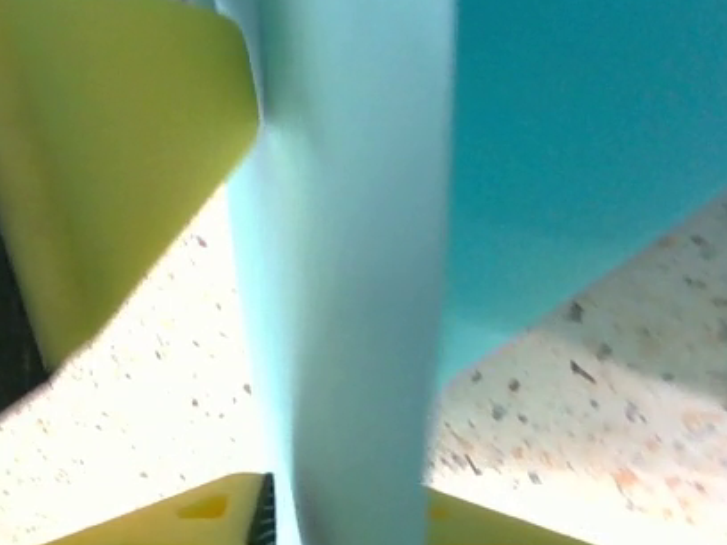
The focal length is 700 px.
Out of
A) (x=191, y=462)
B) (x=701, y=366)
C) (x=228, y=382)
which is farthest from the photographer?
(x=191, y=462)

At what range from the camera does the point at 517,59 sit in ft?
0.30

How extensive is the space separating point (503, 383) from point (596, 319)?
0.02 metres

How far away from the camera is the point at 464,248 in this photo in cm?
10.8

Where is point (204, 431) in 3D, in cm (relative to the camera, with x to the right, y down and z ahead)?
(-4.1, 4.1, 17.9)

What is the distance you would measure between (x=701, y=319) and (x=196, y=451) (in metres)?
0.13

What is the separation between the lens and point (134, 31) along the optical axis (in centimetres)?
6.2

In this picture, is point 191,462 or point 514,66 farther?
point 191,462

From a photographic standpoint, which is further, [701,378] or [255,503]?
[701,378]

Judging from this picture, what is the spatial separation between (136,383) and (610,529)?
124 millimetres

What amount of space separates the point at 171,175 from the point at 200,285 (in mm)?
89

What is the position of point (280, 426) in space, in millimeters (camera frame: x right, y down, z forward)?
(-17, 31, 141)

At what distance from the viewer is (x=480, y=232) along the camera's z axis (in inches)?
4.15

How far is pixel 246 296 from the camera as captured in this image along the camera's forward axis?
145mm

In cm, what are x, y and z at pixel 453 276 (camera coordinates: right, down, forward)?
(1.4, 0.1, 11.1)

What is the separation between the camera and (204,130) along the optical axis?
0.07 metres

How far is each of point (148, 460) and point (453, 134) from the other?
0.15 metres

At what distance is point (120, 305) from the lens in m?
0.06

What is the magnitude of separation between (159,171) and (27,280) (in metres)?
0.02

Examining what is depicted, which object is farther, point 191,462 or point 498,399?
point 191,462

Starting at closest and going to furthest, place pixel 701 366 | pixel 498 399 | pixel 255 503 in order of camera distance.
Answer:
pixel 255 503, pixel 701 366, pixel 498 399

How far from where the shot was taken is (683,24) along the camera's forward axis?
8.0 cm

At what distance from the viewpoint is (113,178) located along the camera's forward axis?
6.0 cm
